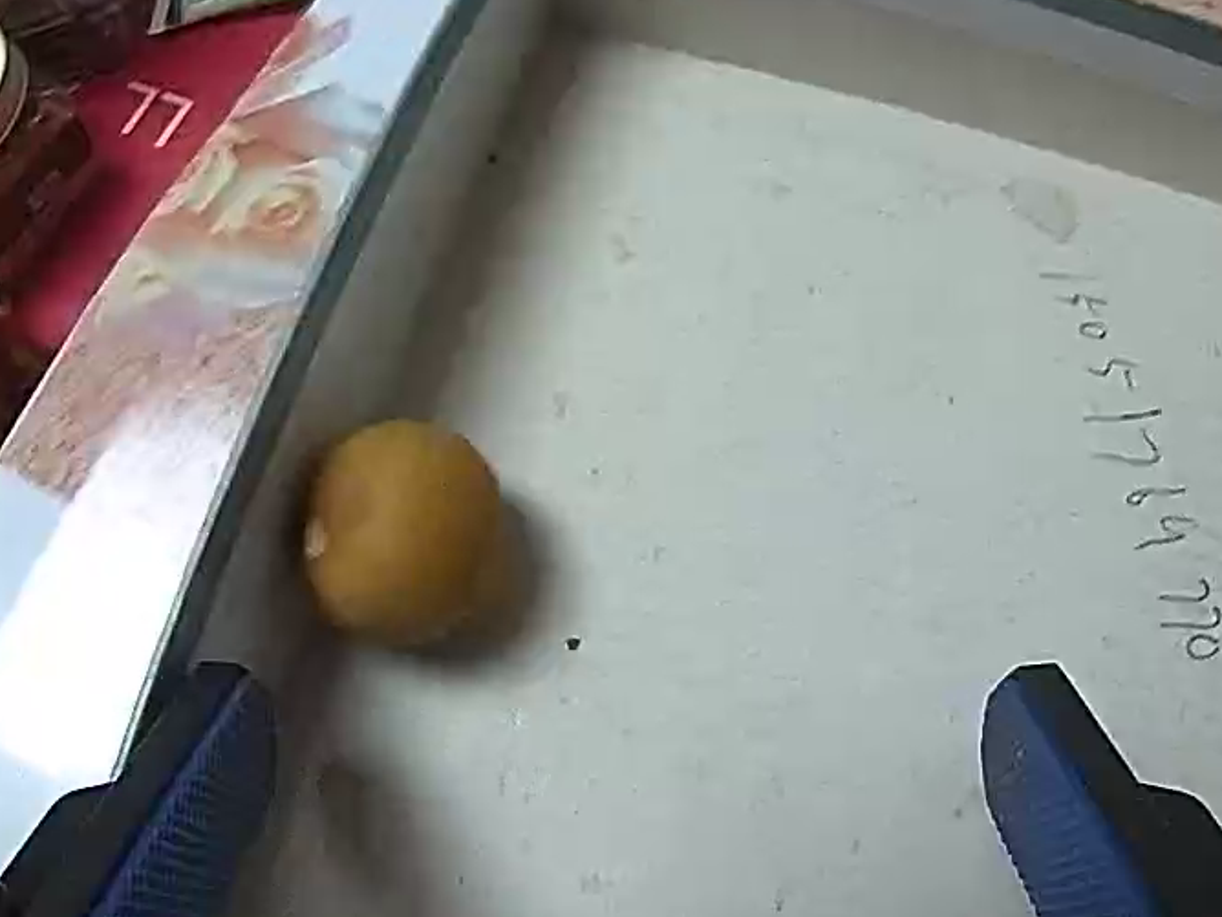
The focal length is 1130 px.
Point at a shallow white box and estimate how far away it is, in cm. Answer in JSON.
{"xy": [802, 301], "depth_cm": 16.5}
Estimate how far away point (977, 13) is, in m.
0.16
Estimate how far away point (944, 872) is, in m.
0.13
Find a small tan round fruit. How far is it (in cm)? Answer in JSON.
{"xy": [408, 533], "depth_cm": 12.8}
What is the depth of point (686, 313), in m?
0.16
